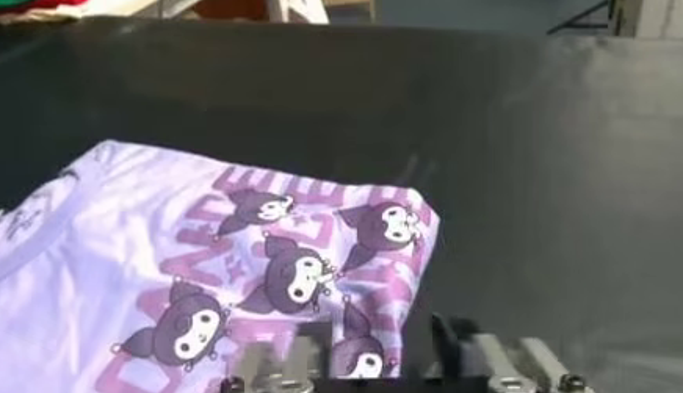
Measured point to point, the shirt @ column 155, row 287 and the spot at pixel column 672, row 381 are 25.5 centimetres apart.
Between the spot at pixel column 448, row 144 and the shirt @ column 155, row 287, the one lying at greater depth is the spot at pixel column 448, row 144.
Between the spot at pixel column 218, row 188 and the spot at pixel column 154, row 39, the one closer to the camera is the spot at pixel column 218, row 188.
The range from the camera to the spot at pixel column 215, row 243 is 29.7 centimetres.
